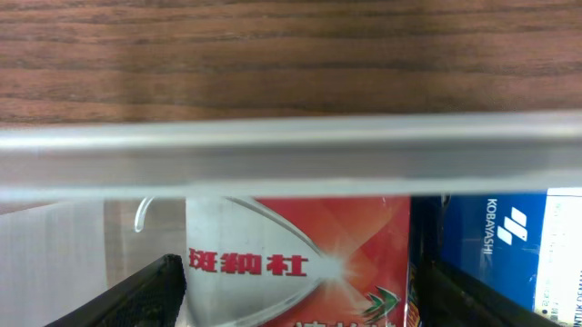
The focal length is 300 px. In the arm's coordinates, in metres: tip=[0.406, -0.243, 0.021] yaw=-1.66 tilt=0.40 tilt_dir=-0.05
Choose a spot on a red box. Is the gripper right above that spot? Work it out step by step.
Red box: pixel (300, 231)
Spot straight below the gripper: (290, 268)
Error right in the image ≈ 0.003 m
Error up in the image ≈ 0.017 m
Image right, in the arm's axes = (cos(yaw), sin(yaw)) = (cos(-1.66), sin(-1.66)) = (-0.089, -0.996)
Image up, in the arm's axes = (-sin(yaw), cos(yaw)) = (0.996, -0.089)
Move = error right * image right + error up * image up = 0.003 * (-0.089, -0.996) + 0.017 * (0.996, -0.089) = (0.017, -0.005) m
New position = tip + move = (0.406, -0.243) + (0.017, -0.005) = (0.423, -0.248) m
Length of the move = sqrt(0.017^2 + (-0.005)^2) = 0.018 m
Lined up (within 0.02 m)? 0.018 < 0.02, so yes
